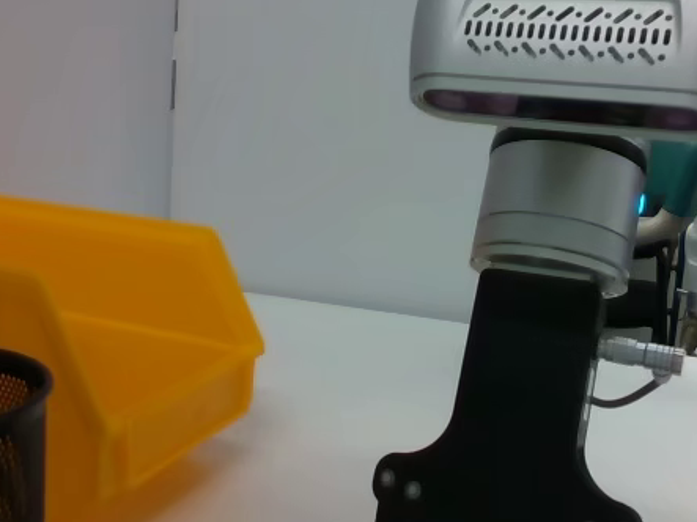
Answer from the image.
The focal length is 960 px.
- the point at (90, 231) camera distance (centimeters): 52.7
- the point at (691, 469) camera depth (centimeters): 54.9
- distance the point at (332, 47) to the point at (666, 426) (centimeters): 40.7
